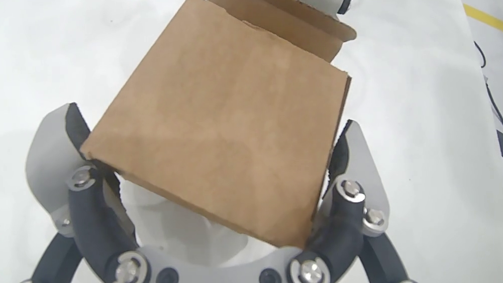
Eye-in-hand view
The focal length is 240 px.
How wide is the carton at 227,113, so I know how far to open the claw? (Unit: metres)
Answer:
I'd say 0.092 m.
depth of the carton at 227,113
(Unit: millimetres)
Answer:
Depth: 102 mm.
